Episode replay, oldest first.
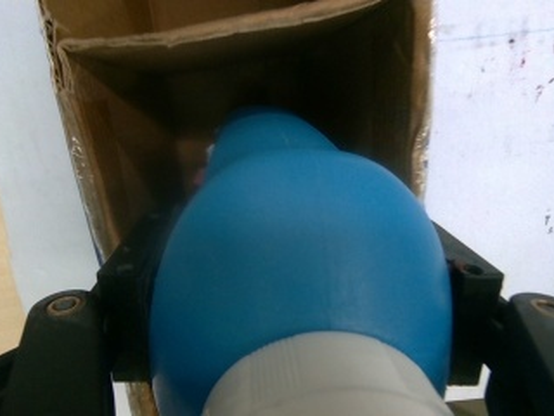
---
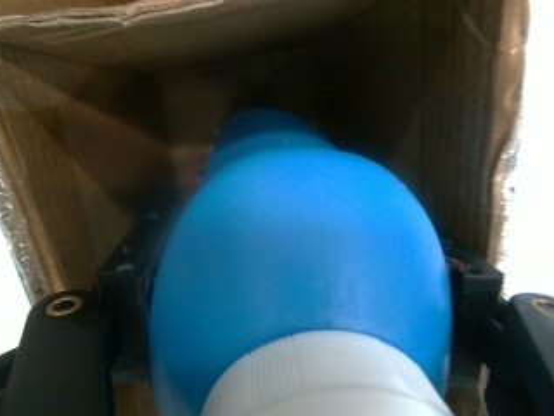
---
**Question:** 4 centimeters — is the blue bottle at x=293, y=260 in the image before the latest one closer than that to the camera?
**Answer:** No.

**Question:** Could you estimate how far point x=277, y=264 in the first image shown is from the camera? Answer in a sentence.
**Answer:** The z-distance from the camera to point x=277, y=264 in the first image shown is 7 centimeters.

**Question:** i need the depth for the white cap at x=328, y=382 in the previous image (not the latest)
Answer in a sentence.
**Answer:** The depth of the white cap at x=328, y=382 in the previous image (not the latest) is 5 centimeters.

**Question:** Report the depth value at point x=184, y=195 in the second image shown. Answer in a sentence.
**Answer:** The distance from the camera to point x=184, y=195 in the second image shown is 24 centimeters.

